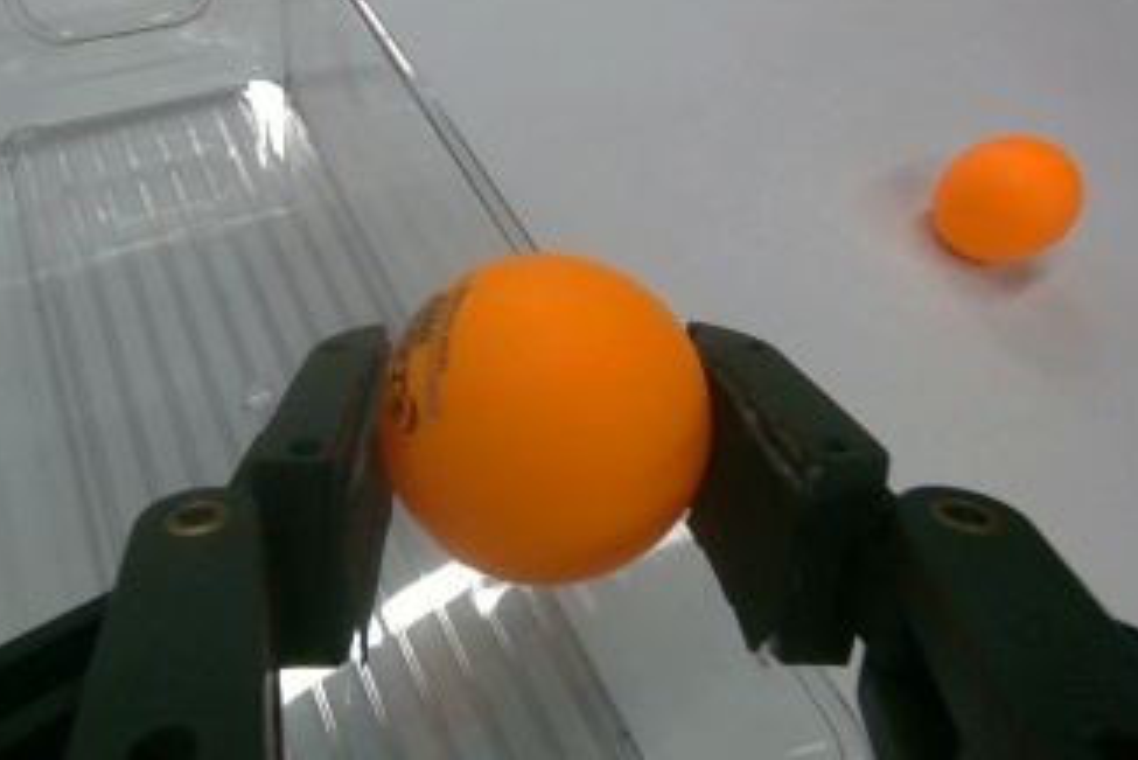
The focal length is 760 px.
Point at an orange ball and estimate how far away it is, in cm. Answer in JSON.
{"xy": [547, 394], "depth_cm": 7.3}
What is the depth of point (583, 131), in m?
0.272
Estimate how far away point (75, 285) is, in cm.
21.2
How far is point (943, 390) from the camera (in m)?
0.223
